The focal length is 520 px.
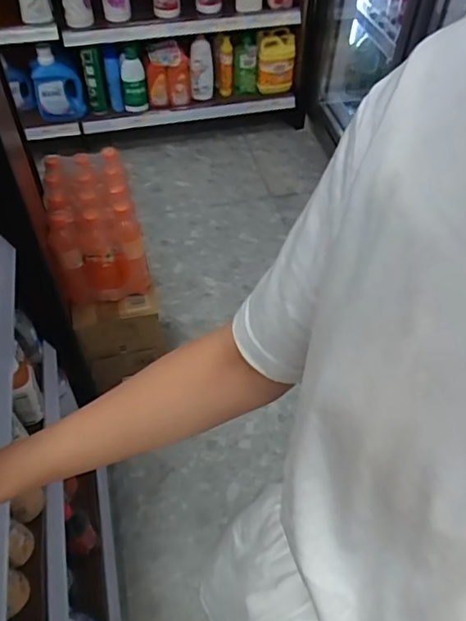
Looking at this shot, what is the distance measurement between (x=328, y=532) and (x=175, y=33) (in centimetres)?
218.6

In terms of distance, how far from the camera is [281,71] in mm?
2301

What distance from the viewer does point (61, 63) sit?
210.4 centimetres

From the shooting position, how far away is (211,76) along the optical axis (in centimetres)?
235.7

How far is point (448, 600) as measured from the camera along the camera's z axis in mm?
204

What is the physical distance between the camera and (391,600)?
0.240 metres

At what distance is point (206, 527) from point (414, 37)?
4.610ft

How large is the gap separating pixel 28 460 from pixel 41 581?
0.565 metres

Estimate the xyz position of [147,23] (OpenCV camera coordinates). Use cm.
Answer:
(-33.0, -111.1, 203.2)

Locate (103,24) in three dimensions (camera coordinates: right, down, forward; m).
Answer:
(-0.510, -1.125, 2.068)

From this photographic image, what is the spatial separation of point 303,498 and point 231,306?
5.121 ft

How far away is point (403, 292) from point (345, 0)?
6.996ft

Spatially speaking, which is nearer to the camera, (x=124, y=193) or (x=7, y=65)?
(x=124, y=193)

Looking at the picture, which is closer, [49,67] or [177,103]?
[49,67]

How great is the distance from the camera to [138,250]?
1.139 m

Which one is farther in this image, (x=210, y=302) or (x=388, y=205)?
(x=210, y=302)

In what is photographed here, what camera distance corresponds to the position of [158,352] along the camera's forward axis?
1.335 meters

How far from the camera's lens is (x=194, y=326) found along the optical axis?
1780 millimetres

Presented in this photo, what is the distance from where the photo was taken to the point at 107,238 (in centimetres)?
107.9

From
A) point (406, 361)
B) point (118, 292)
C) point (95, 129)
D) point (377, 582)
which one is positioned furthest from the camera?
point (95, 129)

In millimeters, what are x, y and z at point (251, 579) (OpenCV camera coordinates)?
(13, 203, 394)

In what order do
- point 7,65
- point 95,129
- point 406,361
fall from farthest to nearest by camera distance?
point 95,129, point 7,65, point 406,361

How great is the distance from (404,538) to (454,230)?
13.2 cm
